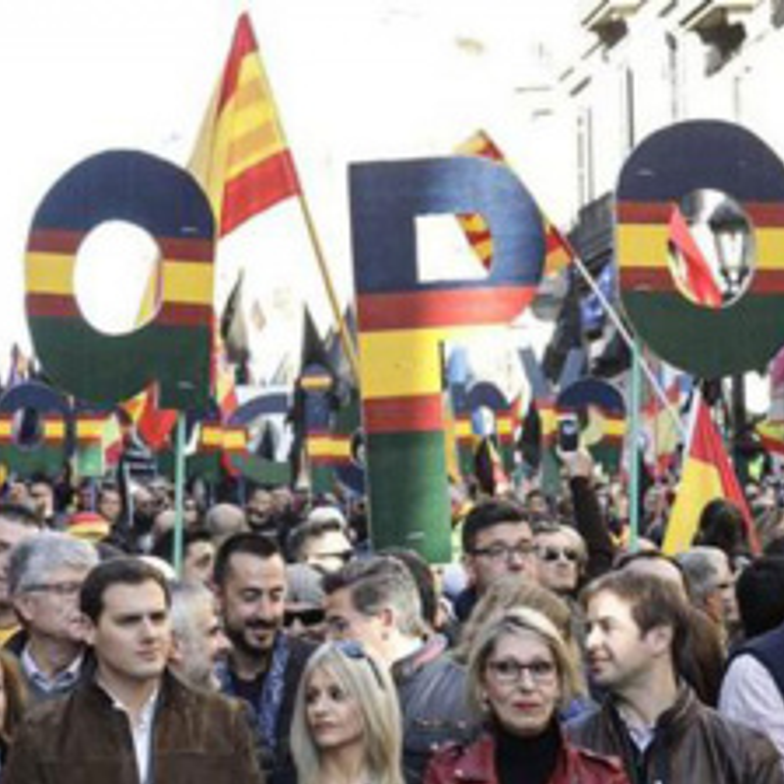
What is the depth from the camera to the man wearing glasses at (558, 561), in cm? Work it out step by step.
Edge pixels: (558, 522), (568, 599)
Real size across the view ≈ 26.8 cm
Size in pixels = √((568 - 558)² + (599 - 522)²) = 78 px
Focal length ≈ 2360 px
Depth = focal length · real size / size in pixels = 2360 · 26.8 / 78 = 810.9 cm
